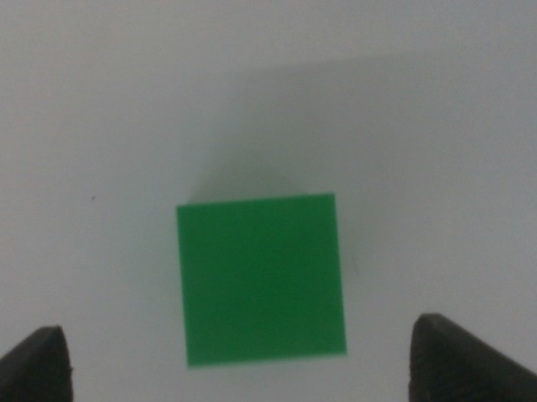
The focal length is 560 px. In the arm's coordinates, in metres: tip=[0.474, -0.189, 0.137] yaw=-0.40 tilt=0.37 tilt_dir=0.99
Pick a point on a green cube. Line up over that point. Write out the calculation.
Green cube: pixel (258, 244)
Spot straight below the gripper: (230, 325)
Gap right in the image ≈ 0.010 m
Gap up in the image ≈ 0.024 m
Image right, in the arm's axes = (cos(yaw), sin(yaw)) = (cos(-0.40), sin(-0.40)) = (0.921, -0.389)
Image up, in the arm's axes = (-sin(yaw), cos(yaw)) = (0.389, 0.921)
Move = gap right × image right + gap up × image up = 0.010 × (0.921, -0.389) + 0.024 × (0.389, 0.921) = (0.019, 0.018) m
Target = tip + move = (0.474, -0.189) + (0.019, 0.018) = (0.493, -0.171) m
Distance to move = √(0.019² + 0.018²) = 0.026 m
Lined up before moving (within 0.02 m)? 0.026 ≥ 0.02, so no
